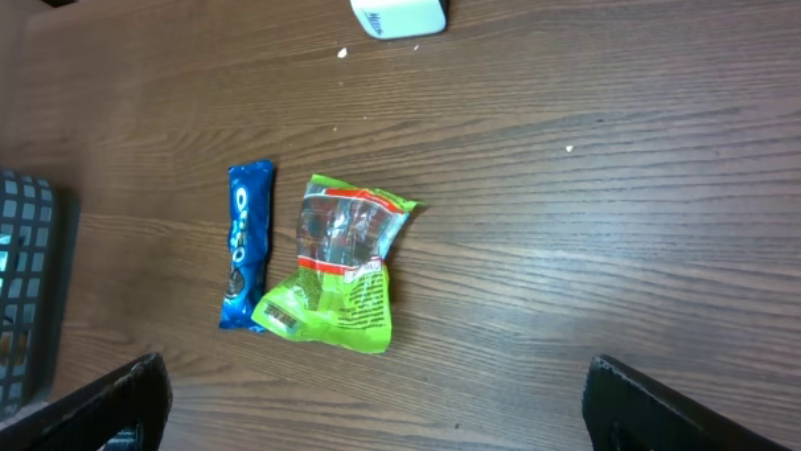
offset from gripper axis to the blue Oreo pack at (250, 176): left by 5.7 in, then down by 3.4 in
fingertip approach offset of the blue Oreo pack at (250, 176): 15.6 in
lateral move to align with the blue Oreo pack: left by 5.7 in
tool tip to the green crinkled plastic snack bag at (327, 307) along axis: 10.2 in
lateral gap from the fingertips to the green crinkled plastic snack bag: left by 1.8 in
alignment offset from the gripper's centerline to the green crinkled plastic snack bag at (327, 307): left by 1.8 in, then down by 6.7 in
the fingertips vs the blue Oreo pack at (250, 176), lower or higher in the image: lower
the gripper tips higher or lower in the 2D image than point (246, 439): higher
